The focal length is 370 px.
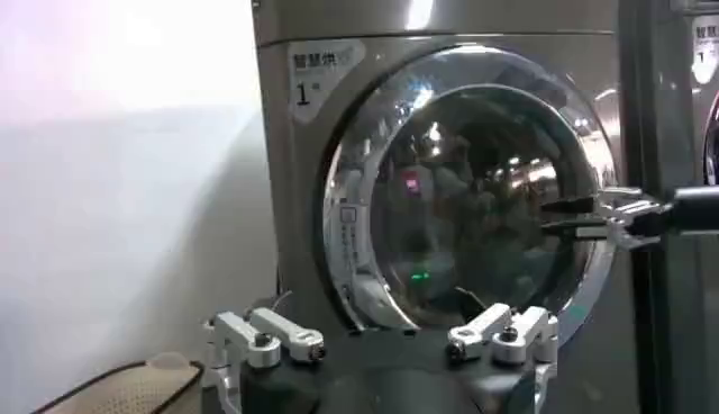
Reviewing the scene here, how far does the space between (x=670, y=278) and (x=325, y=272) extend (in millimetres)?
673

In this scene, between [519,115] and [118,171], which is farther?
[118,171]

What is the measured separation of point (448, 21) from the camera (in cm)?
59.8

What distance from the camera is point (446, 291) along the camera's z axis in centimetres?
64.8

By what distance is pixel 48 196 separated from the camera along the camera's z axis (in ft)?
3.513

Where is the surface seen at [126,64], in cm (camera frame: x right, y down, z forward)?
(-70.8, -44.4, 111.2)

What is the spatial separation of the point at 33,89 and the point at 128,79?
0.806 feet

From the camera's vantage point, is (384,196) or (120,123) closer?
(384,196)

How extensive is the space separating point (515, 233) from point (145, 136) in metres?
1.083

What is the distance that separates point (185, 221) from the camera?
3.846ft

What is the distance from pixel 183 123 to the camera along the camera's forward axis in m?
1.162

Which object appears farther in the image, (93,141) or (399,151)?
(93,141)

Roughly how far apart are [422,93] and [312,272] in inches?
13.10

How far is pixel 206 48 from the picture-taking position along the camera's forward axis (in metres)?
1.173

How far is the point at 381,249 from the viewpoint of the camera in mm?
604

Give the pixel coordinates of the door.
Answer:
(472,191)

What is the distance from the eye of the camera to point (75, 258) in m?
1.095

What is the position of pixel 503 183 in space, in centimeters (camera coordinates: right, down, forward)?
(25.8, -5.0, 66.8)
